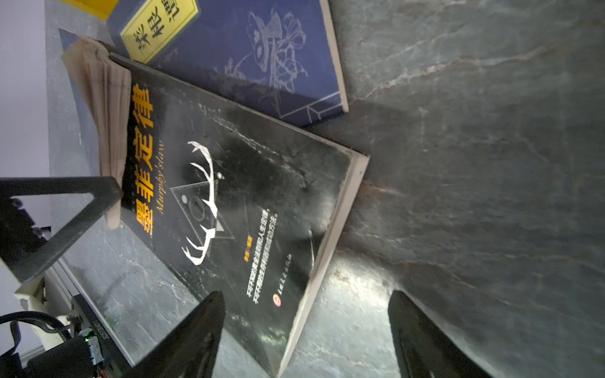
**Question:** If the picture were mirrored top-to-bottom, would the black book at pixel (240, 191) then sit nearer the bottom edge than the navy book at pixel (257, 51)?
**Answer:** No.

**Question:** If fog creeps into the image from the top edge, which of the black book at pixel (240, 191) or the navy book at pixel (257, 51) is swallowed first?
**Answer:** The navy book.

